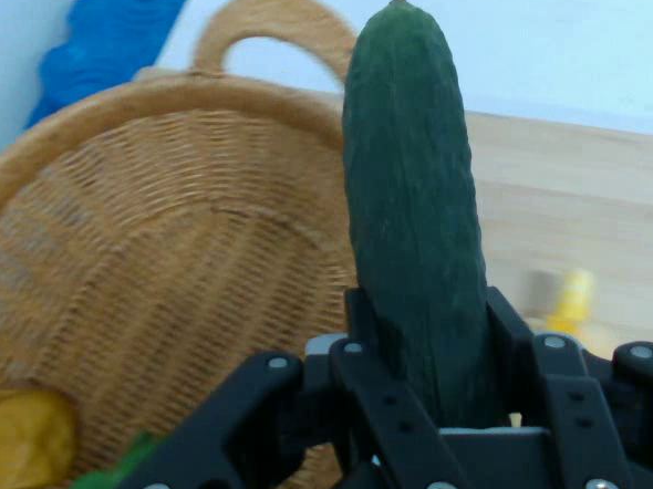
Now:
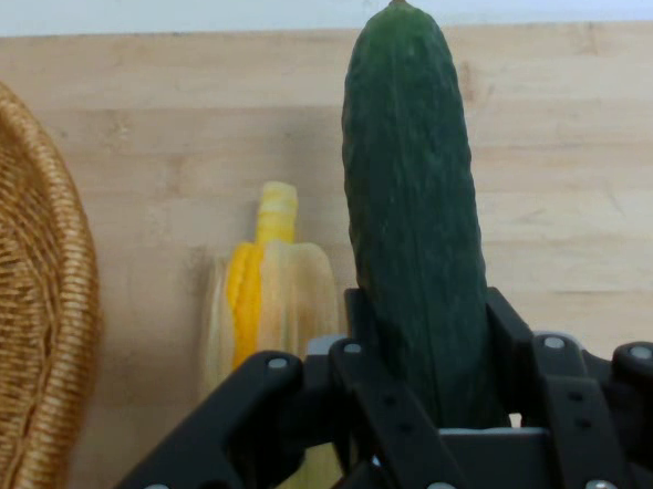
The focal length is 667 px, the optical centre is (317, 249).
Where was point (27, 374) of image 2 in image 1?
hidden
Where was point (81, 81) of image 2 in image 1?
hidden
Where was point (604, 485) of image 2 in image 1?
on the gripper
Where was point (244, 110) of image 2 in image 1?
[539, 191]
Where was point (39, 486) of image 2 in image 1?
hidden
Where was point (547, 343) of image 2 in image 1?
on the gripper
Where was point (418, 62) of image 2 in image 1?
moved
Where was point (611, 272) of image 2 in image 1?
out of view
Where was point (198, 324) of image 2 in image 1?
hidden
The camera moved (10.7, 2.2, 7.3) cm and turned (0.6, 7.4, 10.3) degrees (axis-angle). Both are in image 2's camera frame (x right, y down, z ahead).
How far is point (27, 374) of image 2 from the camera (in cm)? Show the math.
In image 1: hidden, so can't triangulate
Estimated depth ≈ 28.7 cm
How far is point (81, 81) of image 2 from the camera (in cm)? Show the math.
In image 1: hidden, so can't triangulate
Estimated depth ≈ 34.2 cm
